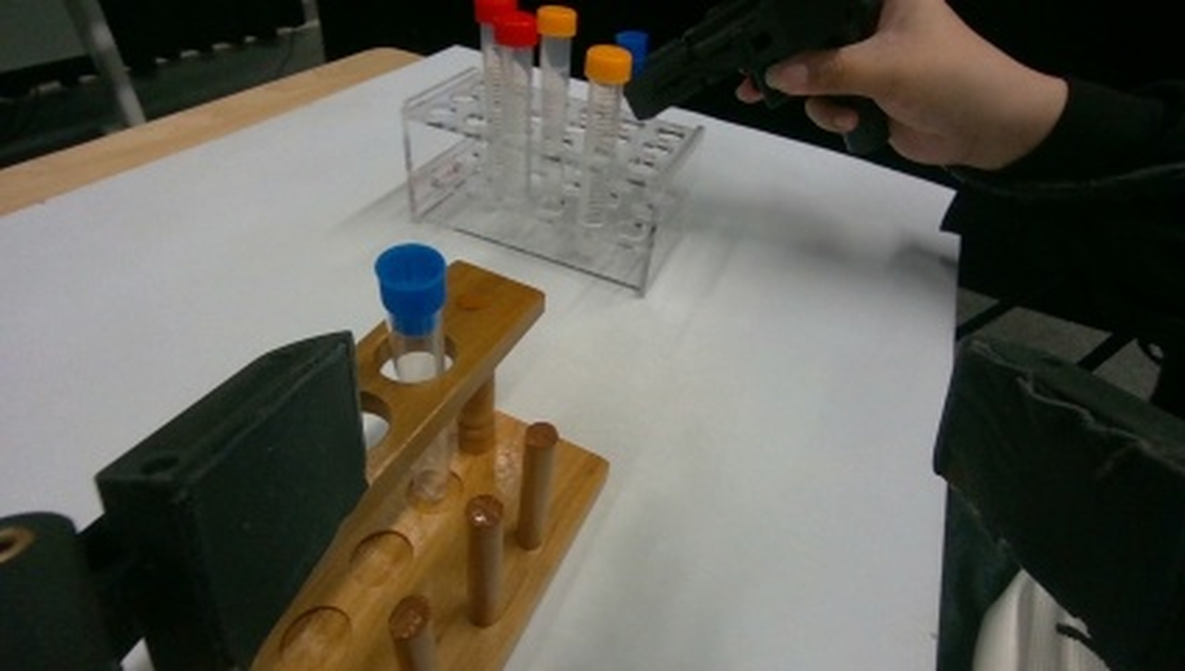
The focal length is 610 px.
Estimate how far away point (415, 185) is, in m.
0.36
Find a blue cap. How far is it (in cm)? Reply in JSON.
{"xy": [409, 267], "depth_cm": 14.4}
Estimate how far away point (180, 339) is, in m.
0.28
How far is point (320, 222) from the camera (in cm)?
36.6
